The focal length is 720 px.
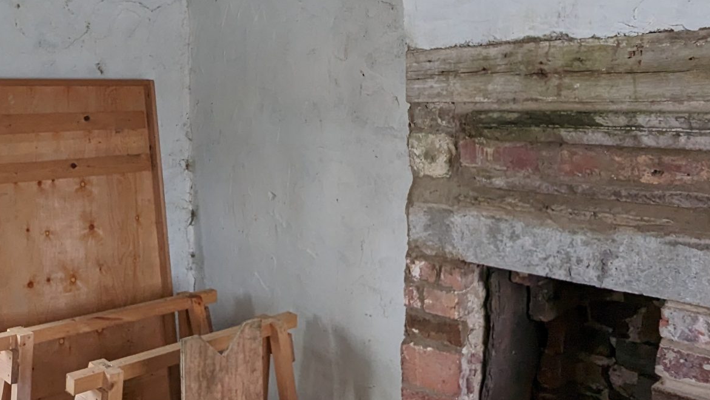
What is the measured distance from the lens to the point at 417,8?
1.76 m

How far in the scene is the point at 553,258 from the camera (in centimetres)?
166

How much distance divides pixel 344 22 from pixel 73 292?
1374 mm

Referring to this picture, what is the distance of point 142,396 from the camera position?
274 centimetres

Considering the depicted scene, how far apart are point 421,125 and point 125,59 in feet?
4.74

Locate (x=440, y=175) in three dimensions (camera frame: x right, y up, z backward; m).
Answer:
(0.21, 0.07, -1.88)

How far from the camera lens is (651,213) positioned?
1.52 m

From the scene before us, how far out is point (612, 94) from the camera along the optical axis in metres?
1.49

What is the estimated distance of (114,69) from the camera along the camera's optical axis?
273 centimetres

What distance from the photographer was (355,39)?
2.24 m

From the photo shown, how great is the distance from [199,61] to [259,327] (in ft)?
4.15

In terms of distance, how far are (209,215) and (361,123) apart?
98 cm

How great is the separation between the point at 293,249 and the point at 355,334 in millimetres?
386

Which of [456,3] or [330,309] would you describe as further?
[330,309]

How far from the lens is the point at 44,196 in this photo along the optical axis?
2.48 metres

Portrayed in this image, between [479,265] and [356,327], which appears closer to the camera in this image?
[479,265]

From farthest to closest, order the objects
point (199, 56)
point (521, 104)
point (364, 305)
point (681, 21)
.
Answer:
point (199, 56) > point (364, 305) > point (521, 104) > point (681, 21)

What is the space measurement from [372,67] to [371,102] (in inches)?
4.2

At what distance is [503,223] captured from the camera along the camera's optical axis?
68.2 inches

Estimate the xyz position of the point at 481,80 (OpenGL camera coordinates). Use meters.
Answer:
(0.29, 0.28, -1.70)

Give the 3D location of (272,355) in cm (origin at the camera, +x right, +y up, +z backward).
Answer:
(-27, -48, -228)

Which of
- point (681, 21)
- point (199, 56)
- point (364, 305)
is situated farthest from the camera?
point (199, 56)

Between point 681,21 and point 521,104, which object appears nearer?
point 681,21
